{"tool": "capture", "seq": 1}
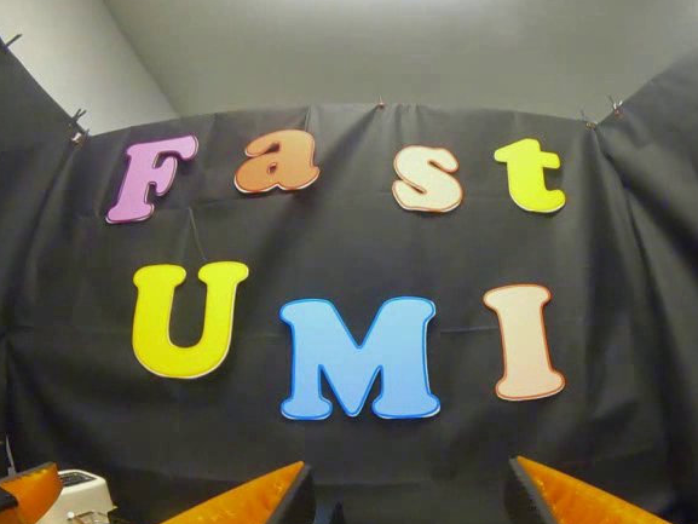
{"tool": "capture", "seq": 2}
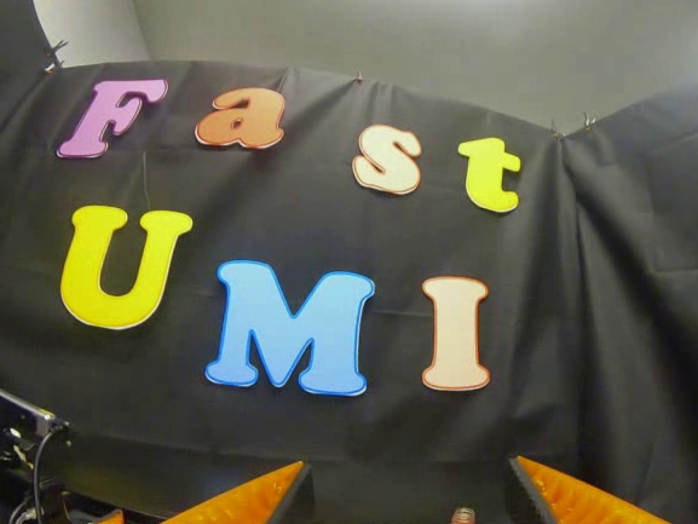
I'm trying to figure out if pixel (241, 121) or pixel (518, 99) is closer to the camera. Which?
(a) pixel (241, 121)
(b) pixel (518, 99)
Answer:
(a) pixel (241, 121)
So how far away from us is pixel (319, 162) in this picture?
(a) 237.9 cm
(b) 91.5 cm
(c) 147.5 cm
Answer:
(b) 91.5 cm
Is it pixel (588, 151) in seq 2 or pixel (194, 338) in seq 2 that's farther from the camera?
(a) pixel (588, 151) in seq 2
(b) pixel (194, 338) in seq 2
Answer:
(a) pixel (588, 151) in seq 2
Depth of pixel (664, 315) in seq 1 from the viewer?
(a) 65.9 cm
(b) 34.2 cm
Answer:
(a) 65.9 cm
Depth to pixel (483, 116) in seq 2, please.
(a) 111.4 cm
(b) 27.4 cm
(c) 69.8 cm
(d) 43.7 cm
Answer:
(a) 111.4 cm
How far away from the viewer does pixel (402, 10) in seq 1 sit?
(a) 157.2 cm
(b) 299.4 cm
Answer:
(a) 157.2 cm
